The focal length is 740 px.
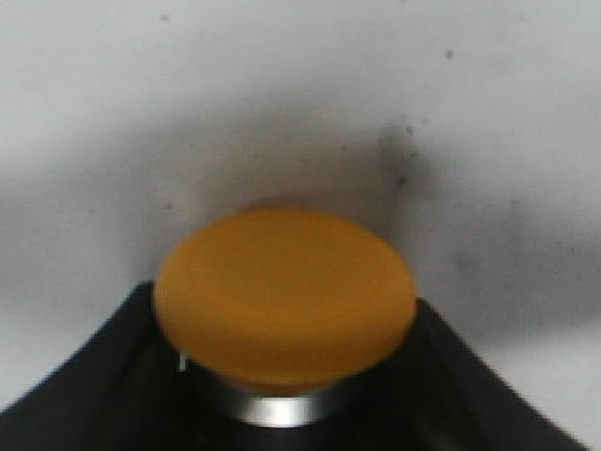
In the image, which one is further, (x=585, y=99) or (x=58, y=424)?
(x=585, y=99)

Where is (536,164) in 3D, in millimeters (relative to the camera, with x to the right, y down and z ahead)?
(40, -10, 126)

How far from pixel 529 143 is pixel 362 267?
0.124ft

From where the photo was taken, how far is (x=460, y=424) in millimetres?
86

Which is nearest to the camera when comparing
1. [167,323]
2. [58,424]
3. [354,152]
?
[58,424]

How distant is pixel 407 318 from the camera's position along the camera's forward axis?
106 millimetres

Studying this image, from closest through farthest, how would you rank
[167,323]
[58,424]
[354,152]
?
[58,424] → [167,323] → [354,152]

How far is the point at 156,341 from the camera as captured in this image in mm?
102

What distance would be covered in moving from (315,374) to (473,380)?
0.064ft

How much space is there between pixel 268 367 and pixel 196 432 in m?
0.021

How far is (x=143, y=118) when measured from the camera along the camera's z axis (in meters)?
0.117

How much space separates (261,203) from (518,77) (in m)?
0.047

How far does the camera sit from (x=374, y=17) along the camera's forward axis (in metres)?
0.112

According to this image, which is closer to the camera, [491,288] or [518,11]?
[518,11]

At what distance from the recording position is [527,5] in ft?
0.372

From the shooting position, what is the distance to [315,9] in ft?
0.364

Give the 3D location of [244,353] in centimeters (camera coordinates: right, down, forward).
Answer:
(-0.7, 1.6, 9.7)

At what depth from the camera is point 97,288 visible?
130 mm

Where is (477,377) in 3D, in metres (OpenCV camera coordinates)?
(0.022, 0.018, 0.093)

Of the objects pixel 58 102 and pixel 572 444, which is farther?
pixel 58 102

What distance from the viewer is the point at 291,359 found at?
9.7 centimetres

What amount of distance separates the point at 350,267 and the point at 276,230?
14 mm
